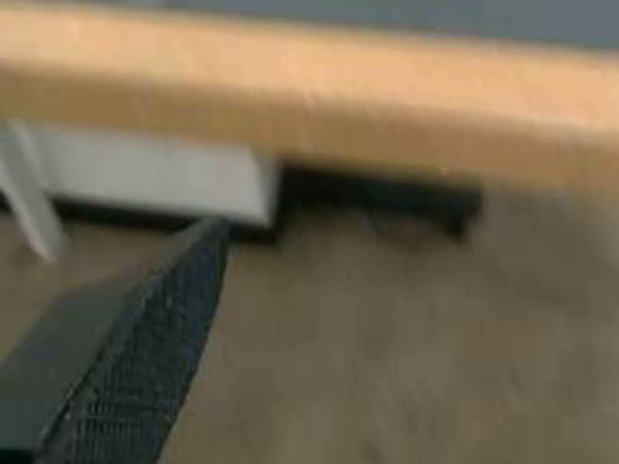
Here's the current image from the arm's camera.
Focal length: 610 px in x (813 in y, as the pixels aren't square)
Q: Relative to the camera, is point 215,29 nearer than point 256,191?
A: Yes.
Q: Relative to the camera, is point 241,44 nearer than point 524,148?
A: No.
Q: Relative to the camera, is point 504,388 nearer than point 142,59?
A: No.
Q: Compute the depth of point 329,35 in camera coordinates. Round it. Don't use digits.
A: Twenty-three centimetres.
Q: Checking: how far is point 241,44 from point 504,388? Round it. Don't use digits.
A: Eighty-five centimetres.
